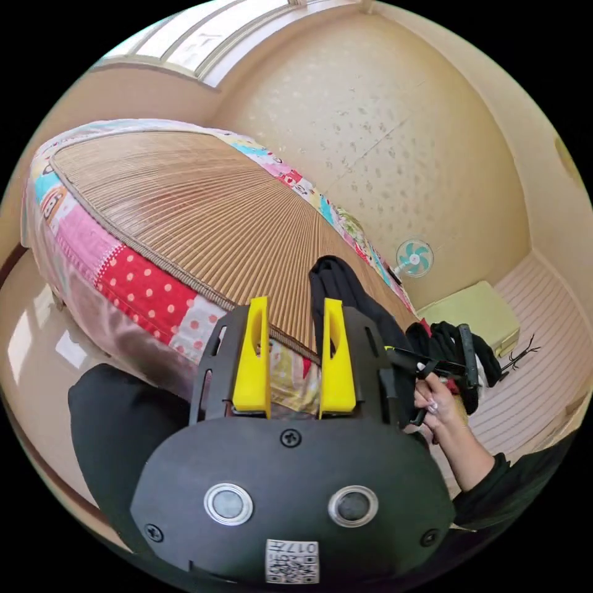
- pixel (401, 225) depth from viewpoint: 139.3 centimetres
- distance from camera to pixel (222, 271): 22.2 centimetres
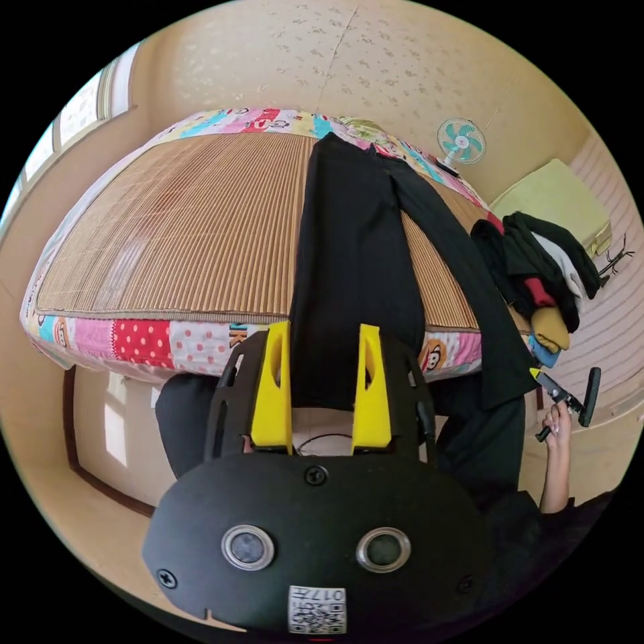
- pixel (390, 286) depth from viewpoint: 28.7 centimetres
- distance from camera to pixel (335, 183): 36.5 centimetres
